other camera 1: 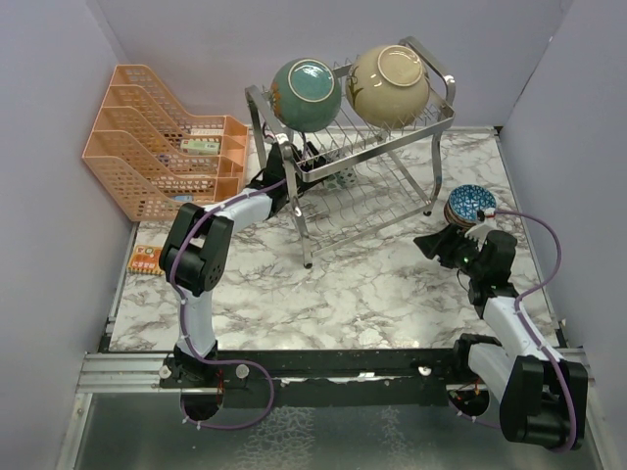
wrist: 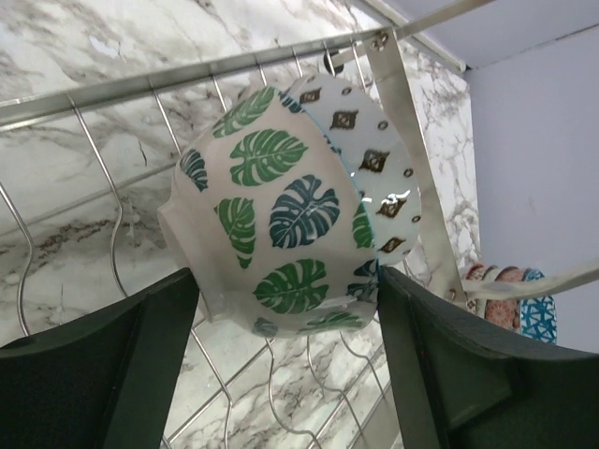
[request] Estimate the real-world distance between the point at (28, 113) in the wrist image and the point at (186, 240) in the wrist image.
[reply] About 127 millimetres
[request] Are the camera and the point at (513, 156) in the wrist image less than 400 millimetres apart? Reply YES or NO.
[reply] NO
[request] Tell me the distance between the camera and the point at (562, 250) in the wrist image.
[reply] About 587 millimetres
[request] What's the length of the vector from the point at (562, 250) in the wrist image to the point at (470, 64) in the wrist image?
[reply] About 357 millimetres
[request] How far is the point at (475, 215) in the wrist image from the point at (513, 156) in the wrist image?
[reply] About 124 millimetres
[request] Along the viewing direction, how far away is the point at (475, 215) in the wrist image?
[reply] About 626 millimetres
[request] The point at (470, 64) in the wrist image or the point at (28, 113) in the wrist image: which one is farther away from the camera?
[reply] The point at (470, 64) in the wrist image
